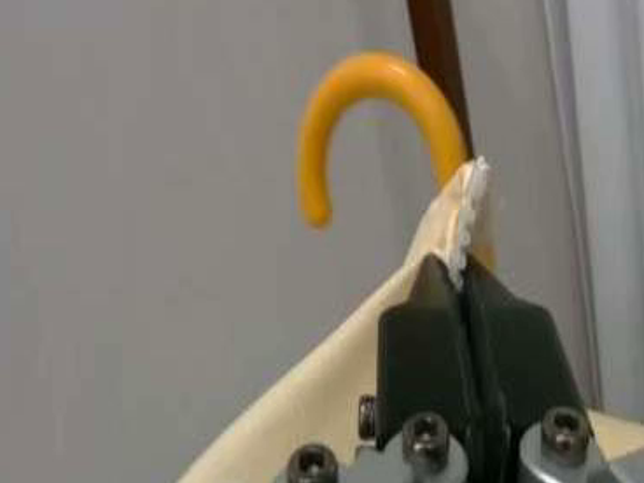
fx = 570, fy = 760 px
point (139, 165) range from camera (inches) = 22.8
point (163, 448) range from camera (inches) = 23.6
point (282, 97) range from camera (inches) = 25.9
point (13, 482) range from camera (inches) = 20.6
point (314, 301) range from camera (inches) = 27.4
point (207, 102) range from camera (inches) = 24.1
